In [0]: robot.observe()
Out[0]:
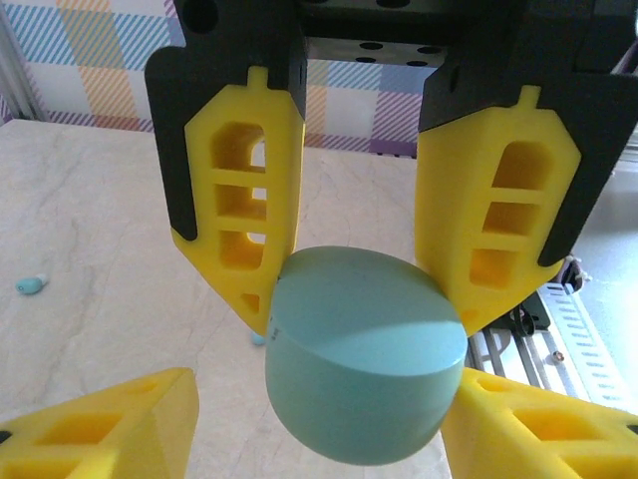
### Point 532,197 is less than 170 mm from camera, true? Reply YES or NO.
YES.

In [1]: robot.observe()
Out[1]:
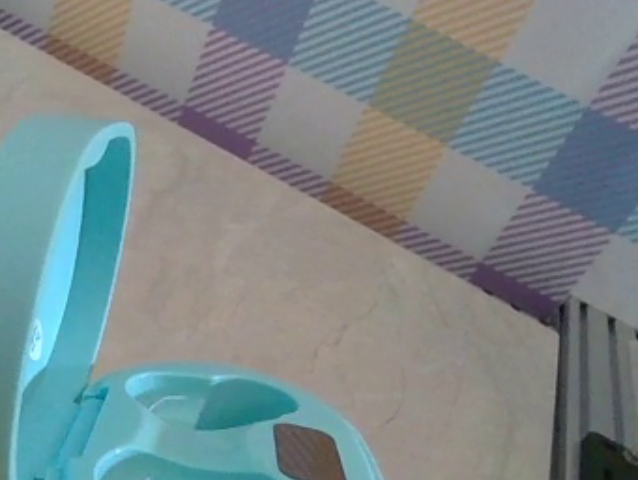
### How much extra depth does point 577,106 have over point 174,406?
About 594 mm.

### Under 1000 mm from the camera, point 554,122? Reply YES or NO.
YES.

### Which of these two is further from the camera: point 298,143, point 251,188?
Point 298,143.

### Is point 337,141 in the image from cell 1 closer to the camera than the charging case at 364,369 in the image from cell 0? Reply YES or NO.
NO.

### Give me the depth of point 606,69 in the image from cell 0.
About 64 mm.

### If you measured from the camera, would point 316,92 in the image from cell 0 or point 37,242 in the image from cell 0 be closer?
Point 37,242 in the image from cell 0.

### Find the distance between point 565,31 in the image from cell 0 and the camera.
About 61 mm.

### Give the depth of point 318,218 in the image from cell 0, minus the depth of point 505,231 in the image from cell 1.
-242 mm.

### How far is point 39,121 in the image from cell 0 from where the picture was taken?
About 739 mm.

